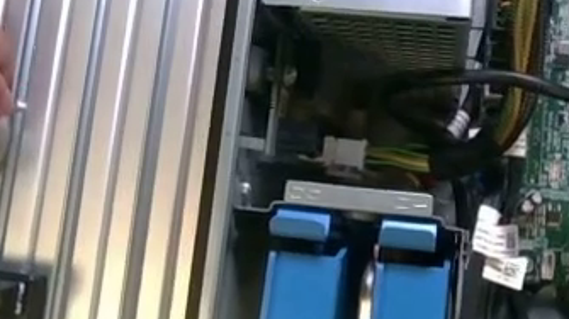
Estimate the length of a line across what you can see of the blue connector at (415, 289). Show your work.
Real span ≈ 2.2 cm
Opposite edges: (373, 286), (449, 293)
Apparent span = √((449 − 373)² + (293 − 286)²) = 76 px
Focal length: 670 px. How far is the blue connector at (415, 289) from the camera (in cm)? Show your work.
Distance from the camera = focal length × real span / apparent span = 670 × 2.2 / 76 = 19.4 cm
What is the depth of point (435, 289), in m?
0.195
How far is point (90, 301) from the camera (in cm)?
36.4
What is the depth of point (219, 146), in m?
0.192
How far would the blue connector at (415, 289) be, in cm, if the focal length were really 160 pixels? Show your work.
Distance from the camera = focal length × real span / apparent span = 160 × 2.2 / 76 = 4.6 cm
